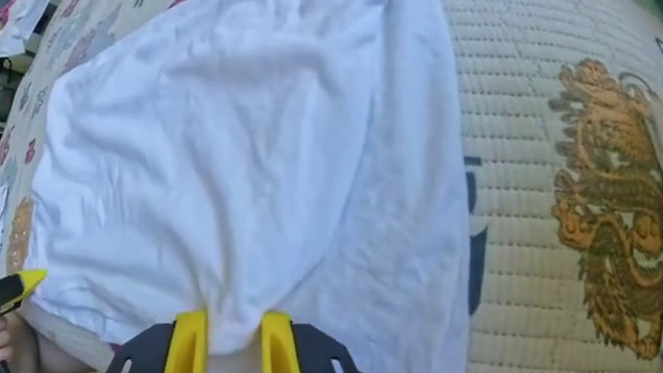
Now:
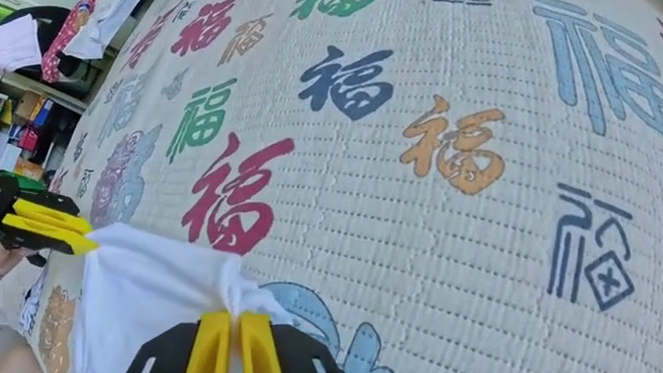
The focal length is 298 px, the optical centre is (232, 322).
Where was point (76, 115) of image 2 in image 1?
[1, 134]
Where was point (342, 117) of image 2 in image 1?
out of view
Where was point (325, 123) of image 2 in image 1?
out of view
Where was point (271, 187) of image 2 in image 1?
out of view
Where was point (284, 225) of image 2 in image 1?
out of view
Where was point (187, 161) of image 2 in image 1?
out of view
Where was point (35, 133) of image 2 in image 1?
out of view
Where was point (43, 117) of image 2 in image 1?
out of view
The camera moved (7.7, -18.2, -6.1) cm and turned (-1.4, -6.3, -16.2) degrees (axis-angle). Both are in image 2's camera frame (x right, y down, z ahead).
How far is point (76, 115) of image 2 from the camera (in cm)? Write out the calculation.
In image 1: (1, 134)
Lens distortion: too large to triangulate
Depth ≈ 132.1 cm
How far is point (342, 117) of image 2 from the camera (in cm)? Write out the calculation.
In image 1: out of view, so can't triangulate
Depth ≈ 13.9 cm
